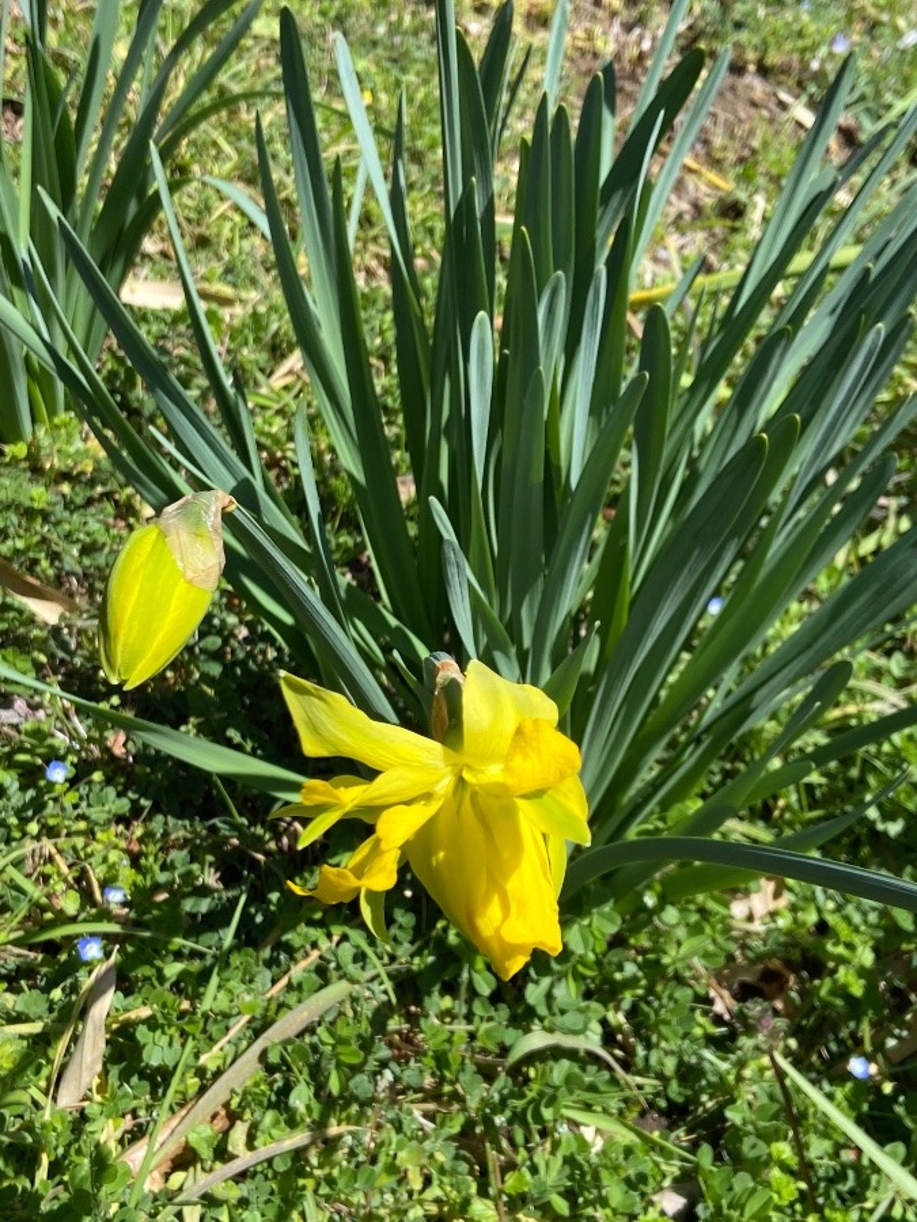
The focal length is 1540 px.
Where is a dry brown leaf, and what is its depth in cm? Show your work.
Location: (88, 1040)
Edge pixels: (69, 1107), (113, 955)
Apparent span = √((113 - 69)² + (1107 - 955)²) = 158 px
Physical span ≈ 5.1 cm
Depth = focal length · physical span / apparent span = 1540 · 5.1 / 158 = 49.7 cm
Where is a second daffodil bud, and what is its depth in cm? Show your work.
Location: (162, 587)
Edge pixels: (113, 682), (211, 492)
Apparent span = √((211 - 113)² + (682 - 492)²) = 214 px
Physical span ≈ 5.1 cm
Depth = focal length · physical span / apparent span = 1540 · 5.1 / 214 = 36.7 cm
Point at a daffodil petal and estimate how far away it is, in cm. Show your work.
Location: (489, 877)
Edge pixels: (444, 803), (533, 949)
Apparent span = √((533 - 444)² + (949 - 803)²) = 171 px
Physical span ≈ 4.3 cm
Depth = focal length · physical span / apparent span = 1540 · 4.3 / 171 = 38.7 cm
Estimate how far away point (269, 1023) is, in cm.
50.9
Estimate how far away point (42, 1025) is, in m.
0.500
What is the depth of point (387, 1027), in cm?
51.7
